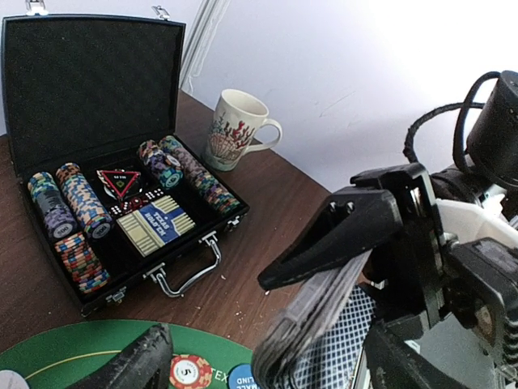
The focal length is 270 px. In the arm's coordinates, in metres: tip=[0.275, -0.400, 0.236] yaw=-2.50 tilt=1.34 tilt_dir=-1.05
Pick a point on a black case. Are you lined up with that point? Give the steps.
Black case: at (91, 81)
Where the gripper would land if lowered vertically: (269, 341)
Error right in the image ≈ -0.245 m
Error up in the image ≈ 0.302 m
Image right, in the arm's axes = (cos(yaw), sin(yaw)) = (cos(-2.50), sin(-2.50)) = (-0.801, -0.598)
Image up, in the arm's axes = (-sin(yaw), cos(yaw)) = (0.598, -0.801)
Move = error right * image right + error up * image up = -0.245 * (-0.801, -0.598) + 0.302 * (0.598, -0.801) = (0.377, -0.095) m
Target = tip + move = (0.275, -0.400) + (0.377, -0.095) = (0.652, -0.495) m
Distance to move = sqrt(0.377^2 + (-0.095)^2) = 0.389 m
Lined up (within 0.02 m)? 0.389 >= 0.02, so no
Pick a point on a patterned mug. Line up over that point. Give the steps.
Patterned mug: at (239, 113)
Where the gripper would land if lowered vertically: (269, 341)
Error right in the image ≈ -0.018 m
Error up in the image ≈ 0.387 m
Image right, in the arm's axes = (cos(yaw), sin(yaw)) = (cos(-2.50), sin(-2.50)) = (-0.801, -0.598)
Image up, in the arm's axes = (-sin(yaw), cos(yaw)) = (0.598, -0.801)
Move = error right * image right + error up * image up = -0.018 * (-0.801, -0.598) + 0.387 * (0.598, -0.801) = (0.246, -0.299) m
Target = tip + move = (0.275, -0.400) + (0.246, -0.299) = (0.521, -0.699) m
Distance to move = sqrt(0.246^2 + (-0.299)^2) = 0.387 m
Lined up already (within 0.02 m)? 0.387 >= 0.02, so no
